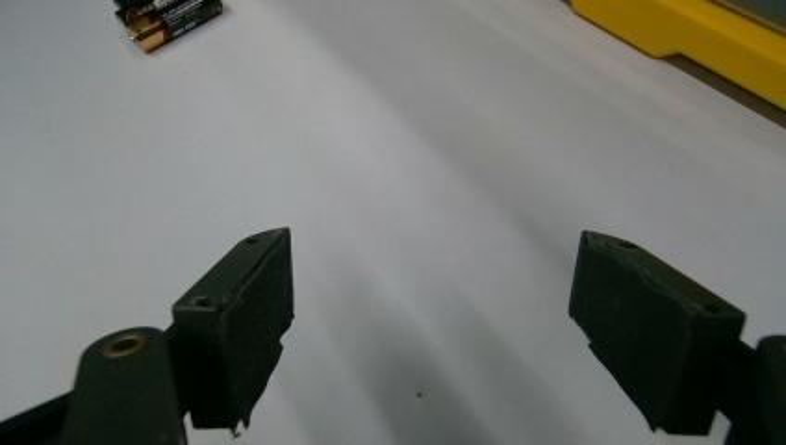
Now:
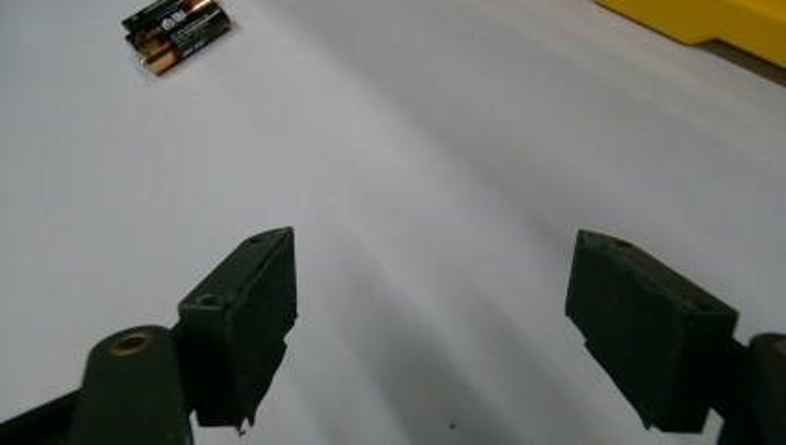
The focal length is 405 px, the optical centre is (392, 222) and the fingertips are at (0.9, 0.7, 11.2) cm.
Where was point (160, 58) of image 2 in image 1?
[150, 36]
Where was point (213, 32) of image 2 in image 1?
[205, 14]
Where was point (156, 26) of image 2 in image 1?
[147, 4]
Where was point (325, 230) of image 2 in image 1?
[316, 229]
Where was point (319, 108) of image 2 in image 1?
[310, 98]
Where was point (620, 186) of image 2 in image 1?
[594, 187]
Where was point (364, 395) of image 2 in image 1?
[351, 395]
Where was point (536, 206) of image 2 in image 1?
[523, 208]
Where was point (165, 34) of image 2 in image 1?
[157, 12]
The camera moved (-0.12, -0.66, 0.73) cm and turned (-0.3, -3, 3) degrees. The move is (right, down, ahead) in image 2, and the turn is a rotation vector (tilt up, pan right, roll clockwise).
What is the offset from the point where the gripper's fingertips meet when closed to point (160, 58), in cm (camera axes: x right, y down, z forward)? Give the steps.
Same point in image 1: (150, 36)
Lens distortion: small
With the camera's turn undone = (150, 36) rotated by (0.3, 3, -3) degrees = (168, 51)
Parallax in x = 168 - 160 = 8 px, too small to triangulate
Depth by eye ≈ 20.8 cm
Right of the camera ≈ -12.1 cm
Down from the camera ≈ -8.5 cm
From the fingertips = (right, down, depth) - fingertips = (-12.1, -8.5, 20.8) - (0.9, 0.7, 11.2) = (-13.0, -9.2, 9.6) cm
Would closing now pinch that exact spot? no
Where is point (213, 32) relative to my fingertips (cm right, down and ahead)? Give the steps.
Same point in image 1: (205, 14)
Lens distortion: small
With the camera's turn undone = (205, 14) rotated by (0.3, 3, -3) degrees = (219, 25)
Parallax in y = 25 - 32 = -7 px, too small to triangulate
Depth by eye ≈ 21.7 cm
Right of the camera ≈ -9.7 cm
Down from the camera ≈ -10.3 cm
From the fingertips = (right, down, depth) - fingertips = (-9.7, -10.3, 21.7) - (0.9, 0.7, 11.2) = (-10.6, -11.0, 10.5) cm
Would closing now pinch that exact spot? no
